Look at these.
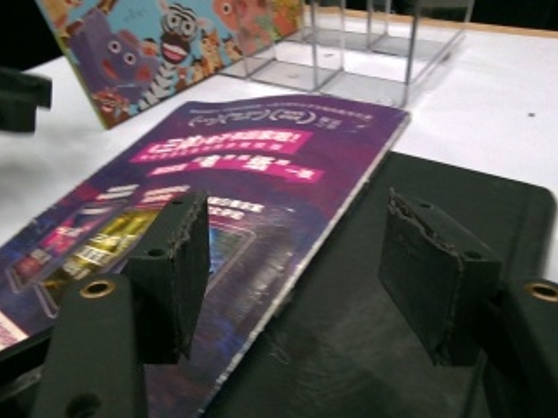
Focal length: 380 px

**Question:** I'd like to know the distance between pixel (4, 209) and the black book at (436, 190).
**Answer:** about 28.5cm

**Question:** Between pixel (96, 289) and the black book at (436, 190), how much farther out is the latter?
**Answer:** about 11.1cm

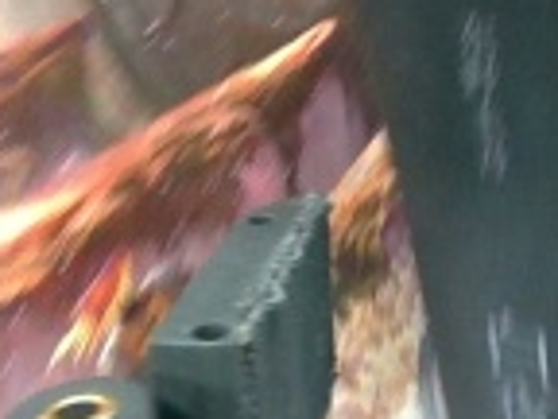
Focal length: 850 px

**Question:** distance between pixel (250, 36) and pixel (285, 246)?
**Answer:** about 11.0cm

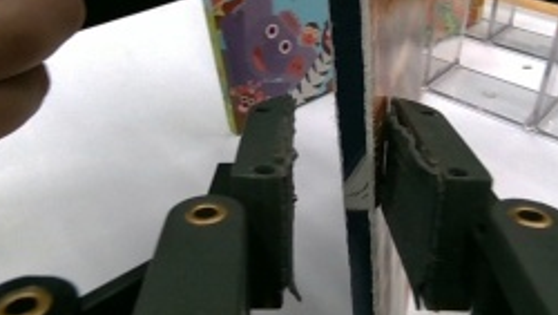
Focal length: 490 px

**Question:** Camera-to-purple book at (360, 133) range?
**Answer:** about 7.8cm

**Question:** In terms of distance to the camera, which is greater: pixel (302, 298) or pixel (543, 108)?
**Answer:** pixel (543, 108)

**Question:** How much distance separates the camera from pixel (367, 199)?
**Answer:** about 8.4cm

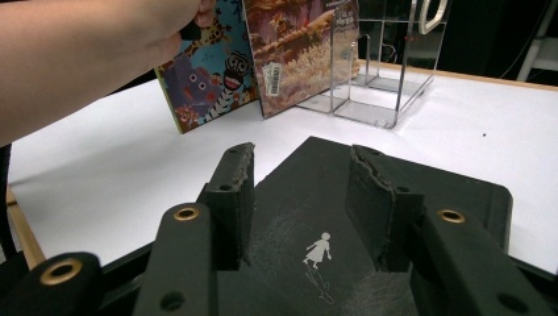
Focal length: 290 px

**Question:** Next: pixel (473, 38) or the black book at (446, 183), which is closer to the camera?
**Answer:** the black book at (446, 183)

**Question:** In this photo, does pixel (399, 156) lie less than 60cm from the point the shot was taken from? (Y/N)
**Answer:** Y

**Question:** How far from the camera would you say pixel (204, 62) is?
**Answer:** about 35.5cm

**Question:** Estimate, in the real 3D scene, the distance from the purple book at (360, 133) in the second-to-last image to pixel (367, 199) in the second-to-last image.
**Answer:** about 1.3cm

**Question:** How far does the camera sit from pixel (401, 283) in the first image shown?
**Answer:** about 9.4cm

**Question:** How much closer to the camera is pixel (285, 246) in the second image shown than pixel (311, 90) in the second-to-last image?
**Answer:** 24.7cm

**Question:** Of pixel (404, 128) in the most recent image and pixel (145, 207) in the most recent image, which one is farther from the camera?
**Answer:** pixel (404, 128) in the most recent image

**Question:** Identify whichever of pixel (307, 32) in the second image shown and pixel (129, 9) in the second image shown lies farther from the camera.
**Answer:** pixel (307, 32) in the second image shown

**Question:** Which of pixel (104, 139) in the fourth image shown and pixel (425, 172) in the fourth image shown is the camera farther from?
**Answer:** pixel (104, 139) in the fourth image shown

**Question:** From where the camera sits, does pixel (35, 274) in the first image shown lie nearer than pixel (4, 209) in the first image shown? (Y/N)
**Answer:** Y

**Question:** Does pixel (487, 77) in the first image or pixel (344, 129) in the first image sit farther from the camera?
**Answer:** pixel (487, 77) in the first image

